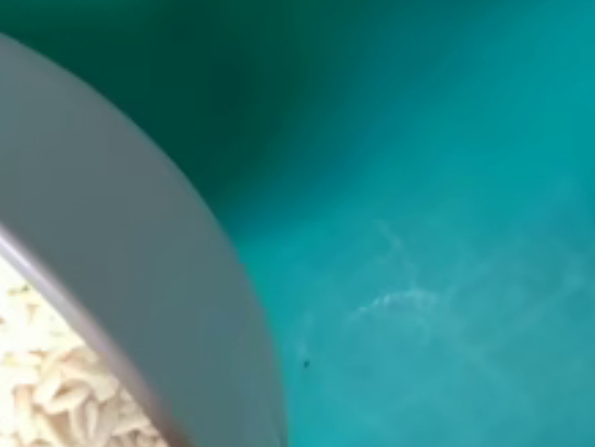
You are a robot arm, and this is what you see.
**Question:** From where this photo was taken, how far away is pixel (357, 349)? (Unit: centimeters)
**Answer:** 16.4 cm.

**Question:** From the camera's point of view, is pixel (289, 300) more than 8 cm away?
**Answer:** Yes.

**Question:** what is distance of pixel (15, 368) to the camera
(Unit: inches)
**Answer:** 4.7 in.

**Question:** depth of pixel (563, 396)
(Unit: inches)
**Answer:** 6.2 in.

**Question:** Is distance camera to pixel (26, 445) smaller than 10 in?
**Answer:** Yes.

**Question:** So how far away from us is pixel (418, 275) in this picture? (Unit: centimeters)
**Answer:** 15.5 cm.

